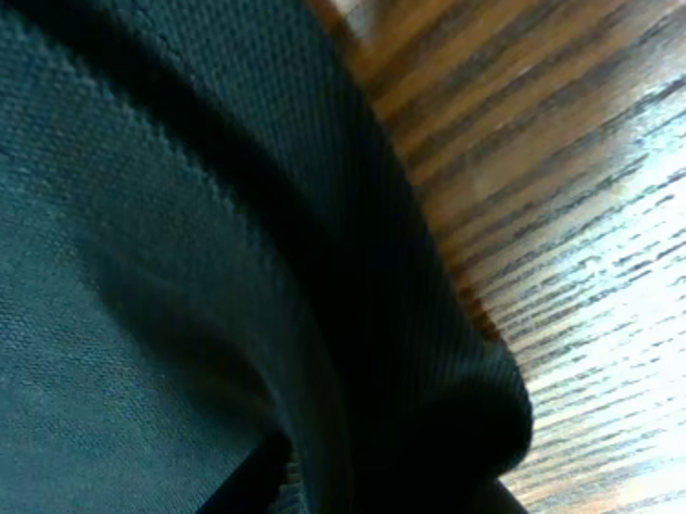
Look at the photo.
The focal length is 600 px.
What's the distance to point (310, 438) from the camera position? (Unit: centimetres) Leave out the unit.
7.7
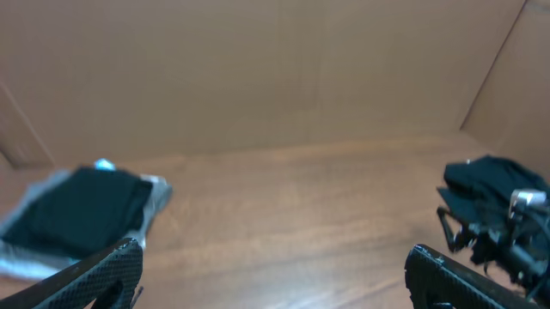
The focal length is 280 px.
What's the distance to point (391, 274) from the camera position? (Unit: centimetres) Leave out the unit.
61.1
